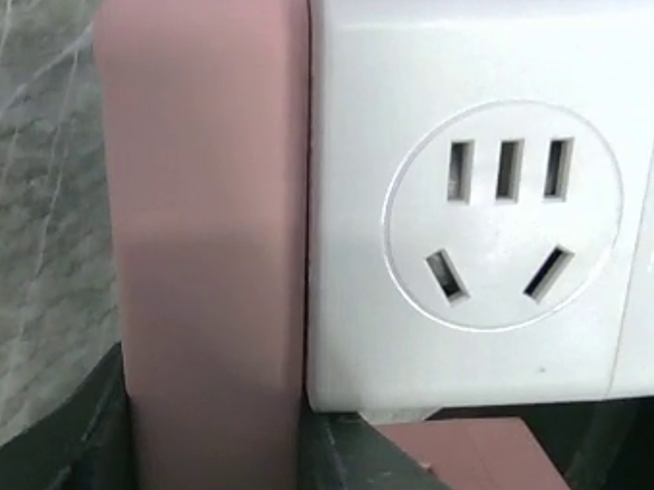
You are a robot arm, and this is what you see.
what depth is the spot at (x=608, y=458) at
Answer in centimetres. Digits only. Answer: 20.1
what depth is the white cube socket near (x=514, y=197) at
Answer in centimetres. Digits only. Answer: 10.1
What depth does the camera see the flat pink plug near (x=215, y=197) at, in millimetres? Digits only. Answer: 100
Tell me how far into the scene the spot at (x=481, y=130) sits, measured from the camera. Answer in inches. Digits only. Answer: 3.8
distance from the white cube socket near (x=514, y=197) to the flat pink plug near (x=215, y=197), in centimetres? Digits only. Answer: 3.9
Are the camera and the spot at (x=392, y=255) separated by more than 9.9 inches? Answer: Nope
